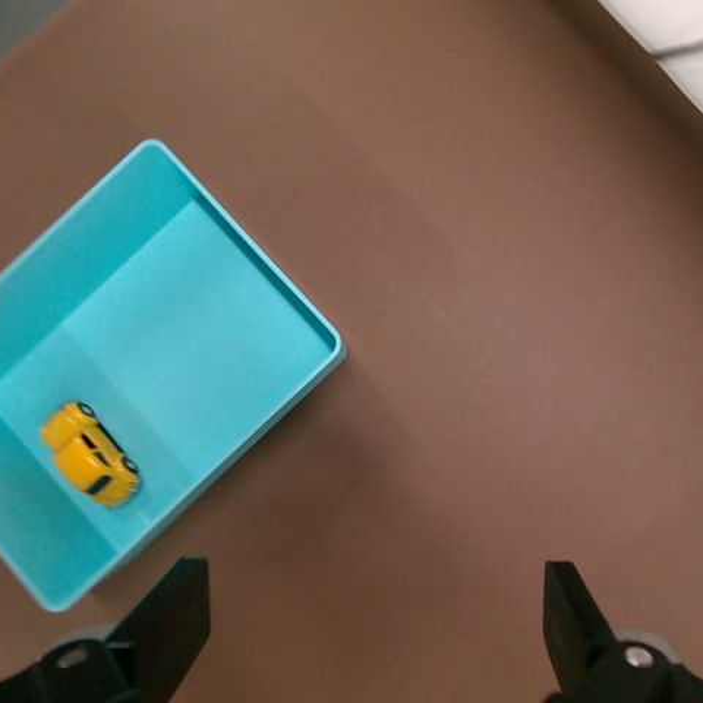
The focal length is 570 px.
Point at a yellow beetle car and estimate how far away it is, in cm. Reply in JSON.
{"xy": [93, 462], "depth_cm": 51.4}
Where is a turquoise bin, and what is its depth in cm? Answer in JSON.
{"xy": [144, 311], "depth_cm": 55.6}
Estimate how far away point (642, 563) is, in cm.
52.5
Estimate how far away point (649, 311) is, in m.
0.532
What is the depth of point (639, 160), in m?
0.538
